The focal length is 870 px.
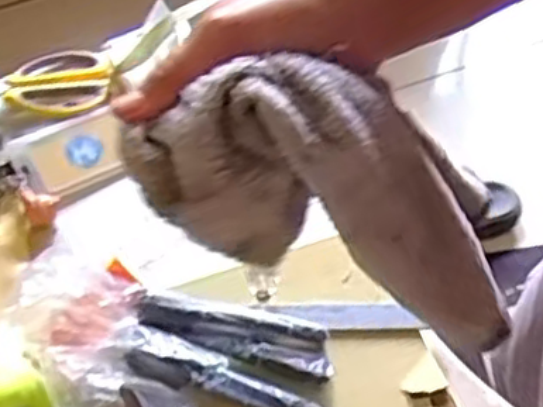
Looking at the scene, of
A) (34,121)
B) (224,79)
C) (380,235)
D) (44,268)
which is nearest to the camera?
(224,79)

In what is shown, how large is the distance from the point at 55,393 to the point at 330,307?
0.213 metres

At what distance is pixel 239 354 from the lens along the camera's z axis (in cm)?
61.9

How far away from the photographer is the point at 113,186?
765mm

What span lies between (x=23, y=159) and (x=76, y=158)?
4.8cm

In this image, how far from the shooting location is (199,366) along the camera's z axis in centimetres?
60.3

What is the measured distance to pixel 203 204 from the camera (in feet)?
1.191

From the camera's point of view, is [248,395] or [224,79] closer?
[224,79]

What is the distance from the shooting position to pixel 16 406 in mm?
556

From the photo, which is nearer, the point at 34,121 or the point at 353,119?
the point at 353,119

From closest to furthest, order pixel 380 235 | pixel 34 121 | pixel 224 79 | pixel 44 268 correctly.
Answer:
pixel 224 79 → pixel 380 235 → pixel 44 268 → pixel 34 121

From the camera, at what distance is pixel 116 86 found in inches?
32.13

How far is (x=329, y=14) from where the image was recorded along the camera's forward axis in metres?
0.379

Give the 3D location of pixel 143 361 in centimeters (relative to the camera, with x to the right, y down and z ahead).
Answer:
(-8.8, 10.9, 59.6)

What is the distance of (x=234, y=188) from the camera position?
1.176 feet

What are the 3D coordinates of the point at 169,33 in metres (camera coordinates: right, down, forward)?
(-0.094, -0.159, 0.807)

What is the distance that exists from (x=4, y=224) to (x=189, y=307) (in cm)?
20.7

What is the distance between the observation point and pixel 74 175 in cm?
76.6

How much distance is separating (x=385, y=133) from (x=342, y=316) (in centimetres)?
30.5

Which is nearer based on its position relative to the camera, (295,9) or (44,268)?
(295,9)

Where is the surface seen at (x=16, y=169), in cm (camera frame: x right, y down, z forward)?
(-22.8, -3.0, 77.0)

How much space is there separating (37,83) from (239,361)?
0.380 m
